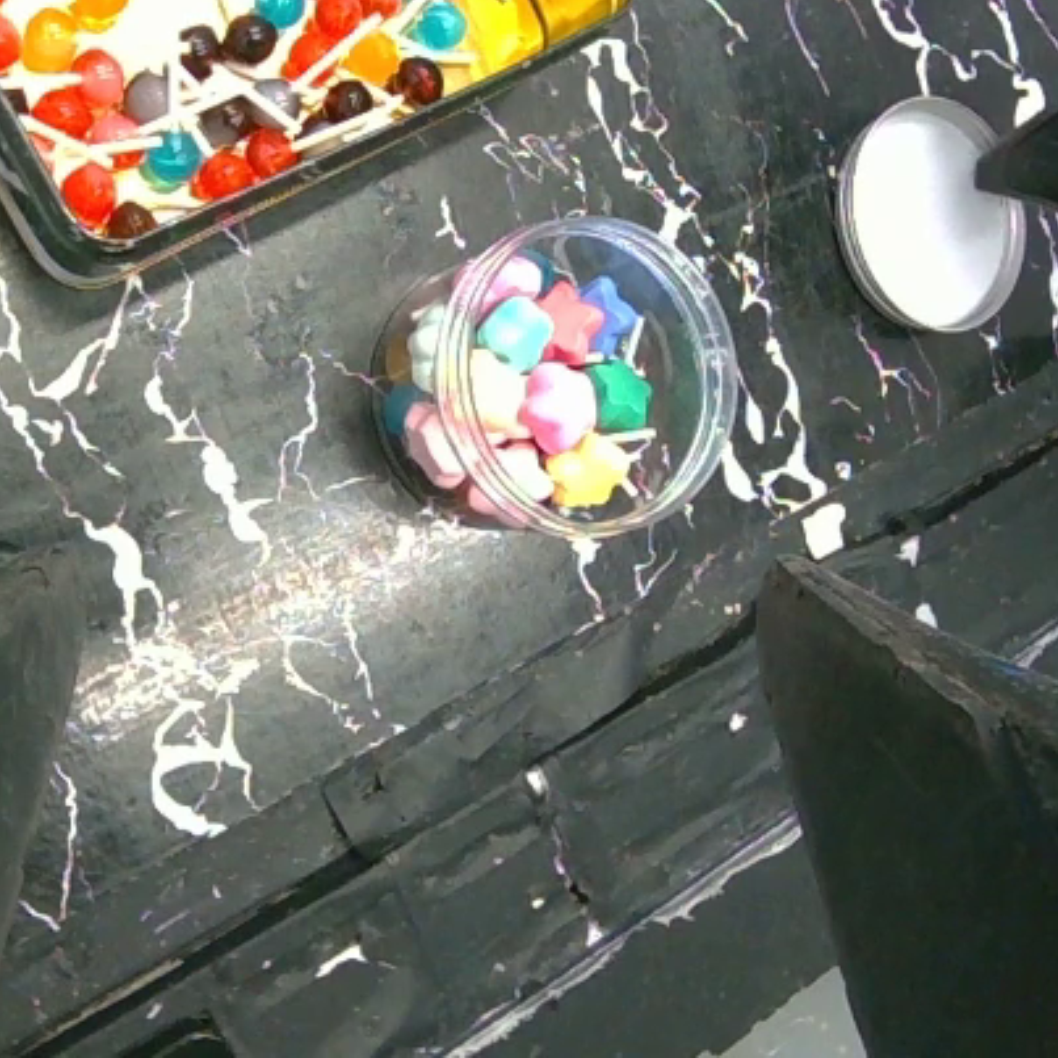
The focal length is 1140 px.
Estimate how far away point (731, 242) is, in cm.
38.3
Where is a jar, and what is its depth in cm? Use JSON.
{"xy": [557, 374], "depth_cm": 30.4}
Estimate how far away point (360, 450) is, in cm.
32.7
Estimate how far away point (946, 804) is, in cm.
9.6
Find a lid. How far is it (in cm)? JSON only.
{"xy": [930, 232], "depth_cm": 41.6}
